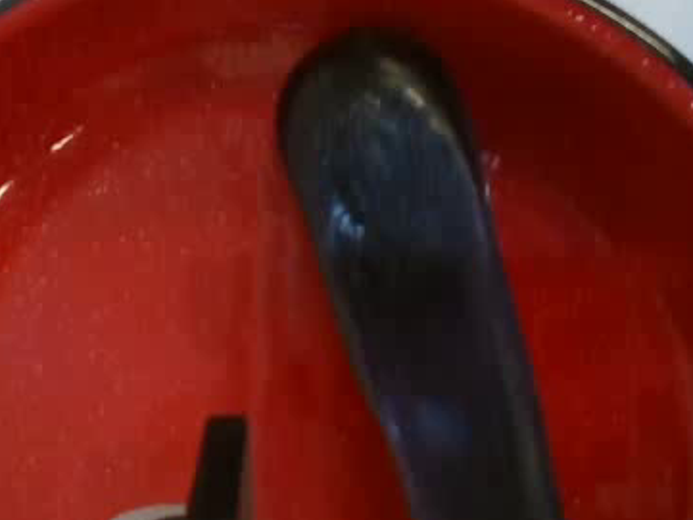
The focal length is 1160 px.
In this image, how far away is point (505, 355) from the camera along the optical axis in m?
0.232

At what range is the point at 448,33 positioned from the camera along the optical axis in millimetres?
251

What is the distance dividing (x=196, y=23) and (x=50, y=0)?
0.109 ft

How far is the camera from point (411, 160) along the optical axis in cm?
23.3

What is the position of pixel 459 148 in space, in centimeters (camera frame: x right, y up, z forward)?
(2.3, 2.2, 23.4)

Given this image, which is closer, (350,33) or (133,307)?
(350,33)

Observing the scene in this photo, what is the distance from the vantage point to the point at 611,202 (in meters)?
0.258

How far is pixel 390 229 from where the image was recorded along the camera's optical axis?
23.4 cm

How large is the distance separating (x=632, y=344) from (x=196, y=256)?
103 millimetres

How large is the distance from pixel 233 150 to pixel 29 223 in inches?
2.18

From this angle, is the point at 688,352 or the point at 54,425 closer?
the point at 688,352

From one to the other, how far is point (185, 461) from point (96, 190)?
7.0cm

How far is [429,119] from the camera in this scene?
23.4cm

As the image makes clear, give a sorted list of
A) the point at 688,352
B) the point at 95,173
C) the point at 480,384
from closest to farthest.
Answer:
the point at 480,384 → the point at 688,352 → the point at 95,173

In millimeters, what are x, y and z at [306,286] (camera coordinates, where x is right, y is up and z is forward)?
(-10, -6, 276)

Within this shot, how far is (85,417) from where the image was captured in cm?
28.7

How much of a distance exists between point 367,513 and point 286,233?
69 mm

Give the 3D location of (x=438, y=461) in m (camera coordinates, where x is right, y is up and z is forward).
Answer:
(0.018, -0.040, 0.234)

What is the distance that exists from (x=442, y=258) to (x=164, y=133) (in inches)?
3.32

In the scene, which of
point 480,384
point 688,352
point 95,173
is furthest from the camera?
point 95,173

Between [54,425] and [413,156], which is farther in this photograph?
[54,425]

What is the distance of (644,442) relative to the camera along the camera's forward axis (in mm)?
263

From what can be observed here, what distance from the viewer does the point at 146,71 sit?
0.274 m
